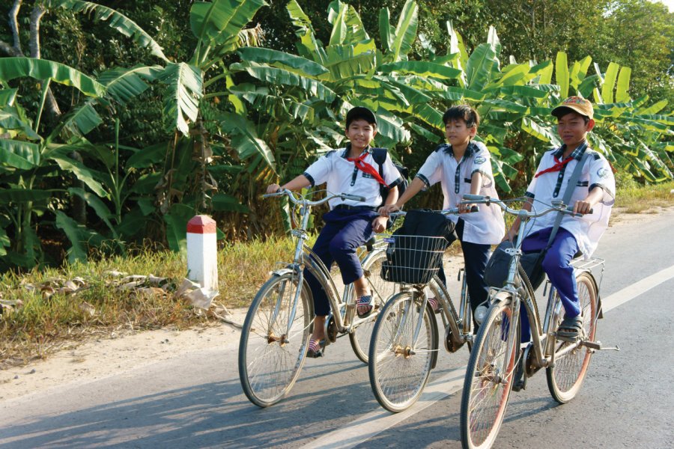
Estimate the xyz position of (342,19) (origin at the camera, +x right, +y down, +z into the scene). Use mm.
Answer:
(85, -3084, 10539)

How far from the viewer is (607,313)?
6320mm

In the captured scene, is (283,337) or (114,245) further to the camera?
(114,245)

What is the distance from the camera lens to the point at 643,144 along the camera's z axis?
16.4 metres

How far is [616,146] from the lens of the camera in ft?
54.1

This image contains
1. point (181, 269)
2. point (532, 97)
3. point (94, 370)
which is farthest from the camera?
point (532, 97)

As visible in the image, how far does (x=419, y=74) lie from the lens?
10727 mm

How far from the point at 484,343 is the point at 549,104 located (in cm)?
1109

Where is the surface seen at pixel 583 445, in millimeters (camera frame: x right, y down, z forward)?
(1311, 1179, 3730)

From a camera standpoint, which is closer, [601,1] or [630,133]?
[630,133]

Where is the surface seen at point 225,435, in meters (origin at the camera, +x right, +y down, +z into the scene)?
(-0.61, 1.15, 3.82)

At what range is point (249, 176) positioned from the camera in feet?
32.7

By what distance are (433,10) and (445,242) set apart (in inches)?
445

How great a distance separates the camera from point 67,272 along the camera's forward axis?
7.00 metres

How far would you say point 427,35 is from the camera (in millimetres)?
13836

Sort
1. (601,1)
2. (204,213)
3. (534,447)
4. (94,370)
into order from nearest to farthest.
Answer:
(534,447)
(94,370)
(204,213)
(601,1)

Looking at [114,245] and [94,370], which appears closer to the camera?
[94,370]

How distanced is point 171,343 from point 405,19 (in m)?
7.48

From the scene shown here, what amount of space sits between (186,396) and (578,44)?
20574 millimetres

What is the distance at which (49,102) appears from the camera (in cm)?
954

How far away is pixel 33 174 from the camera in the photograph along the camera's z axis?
30.0 feet

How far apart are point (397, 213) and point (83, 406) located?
7.41 ft

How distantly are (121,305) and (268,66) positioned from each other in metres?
3.98
